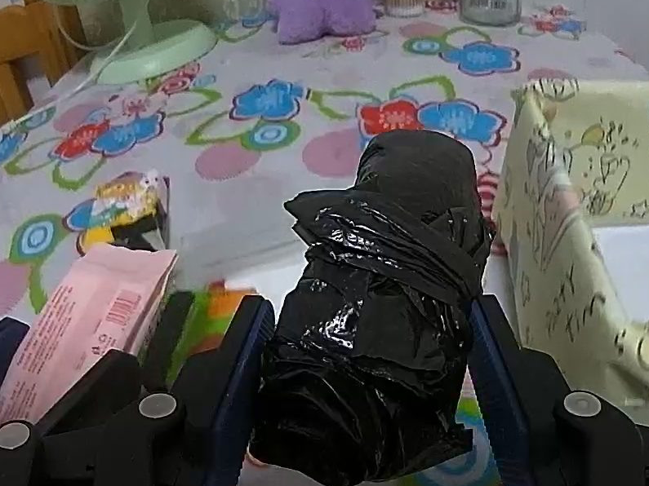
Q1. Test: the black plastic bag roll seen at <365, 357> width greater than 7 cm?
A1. No

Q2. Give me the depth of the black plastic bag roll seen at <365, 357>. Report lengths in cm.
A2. 9.4 cm

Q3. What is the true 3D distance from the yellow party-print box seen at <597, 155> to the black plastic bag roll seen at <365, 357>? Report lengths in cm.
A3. 19.6 cm

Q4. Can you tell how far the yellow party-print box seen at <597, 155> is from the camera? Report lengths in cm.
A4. 24.3 cm

